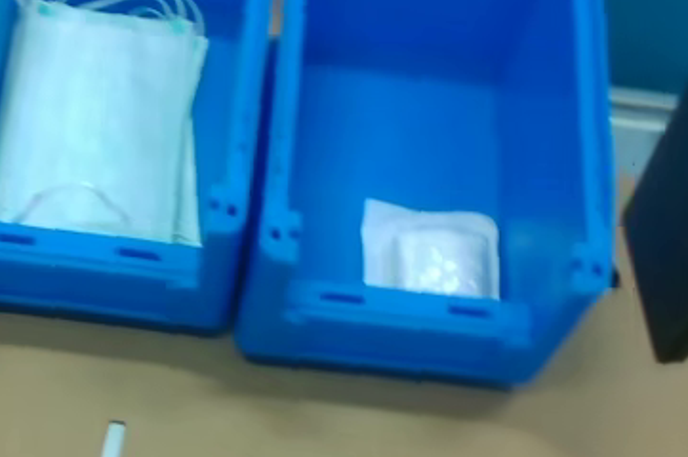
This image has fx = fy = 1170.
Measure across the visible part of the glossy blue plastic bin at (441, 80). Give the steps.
Actual size: about 15.0 cm
Edge pixels: (273, 112), (611, 145)
Size in pixels = sqrt((611 - 273)^2 + (145 - 112)^2) = 340 px
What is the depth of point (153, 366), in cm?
58.2
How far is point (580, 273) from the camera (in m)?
0.498
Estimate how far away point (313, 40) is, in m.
0.690
